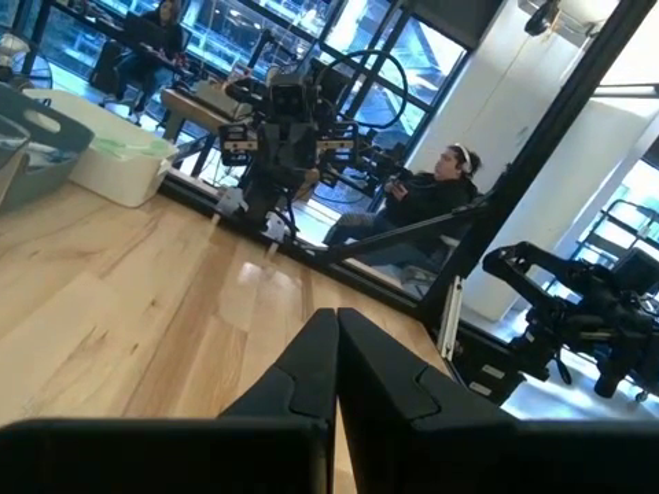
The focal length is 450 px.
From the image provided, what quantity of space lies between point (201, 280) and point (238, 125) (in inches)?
8.60

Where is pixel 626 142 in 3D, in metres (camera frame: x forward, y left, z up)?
(4.174, -2.676, 0.949)

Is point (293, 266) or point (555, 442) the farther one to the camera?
point (293, 266)

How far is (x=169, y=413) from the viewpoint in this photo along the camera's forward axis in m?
0.318

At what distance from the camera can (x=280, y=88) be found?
1.886 feet

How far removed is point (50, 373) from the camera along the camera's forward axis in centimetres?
29.2

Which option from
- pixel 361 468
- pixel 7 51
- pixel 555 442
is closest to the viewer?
pixel 555 442

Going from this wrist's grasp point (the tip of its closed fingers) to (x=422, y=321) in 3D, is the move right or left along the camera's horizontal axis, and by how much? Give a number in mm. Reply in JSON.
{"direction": "right", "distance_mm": 164}

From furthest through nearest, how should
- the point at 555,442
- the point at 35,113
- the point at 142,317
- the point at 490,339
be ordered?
the point at 490,339 > the point at 35,113 > the point at 142,317 > the point at 555,442

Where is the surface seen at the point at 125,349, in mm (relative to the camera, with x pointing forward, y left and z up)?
(353, 168, -84)

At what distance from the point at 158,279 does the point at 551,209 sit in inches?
180.17

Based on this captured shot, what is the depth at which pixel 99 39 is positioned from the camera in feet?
13.174

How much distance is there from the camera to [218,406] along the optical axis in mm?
353

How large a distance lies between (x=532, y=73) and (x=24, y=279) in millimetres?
4860

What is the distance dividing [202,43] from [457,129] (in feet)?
8.513

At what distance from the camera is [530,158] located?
742 millimetres

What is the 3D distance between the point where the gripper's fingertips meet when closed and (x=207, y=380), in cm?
30.0

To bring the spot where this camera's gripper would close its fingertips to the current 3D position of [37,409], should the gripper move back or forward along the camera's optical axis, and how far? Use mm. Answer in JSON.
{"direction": "forward", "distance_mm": 153}

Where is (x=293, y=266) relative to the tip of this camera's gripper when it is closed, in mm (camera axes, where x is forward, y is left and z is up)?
(632, 65, -13)

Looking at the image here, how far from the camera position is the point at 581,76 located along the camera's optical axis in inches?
27.83

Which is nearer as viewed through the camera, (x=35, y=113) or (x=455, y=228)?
(x=35, y=113)

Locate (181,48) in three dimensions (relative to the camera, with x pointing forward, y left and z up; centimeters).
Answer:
(405.2, 137.9, 184.6)

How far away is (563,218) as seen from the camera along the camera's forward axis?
14.345ft

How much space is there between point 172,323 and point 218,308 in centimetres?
7.8

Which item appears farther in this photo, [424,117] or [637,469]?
[424,117]

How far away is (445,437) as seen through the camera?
52 millimetres

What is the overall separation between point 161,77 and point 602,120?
411.1 centimetres
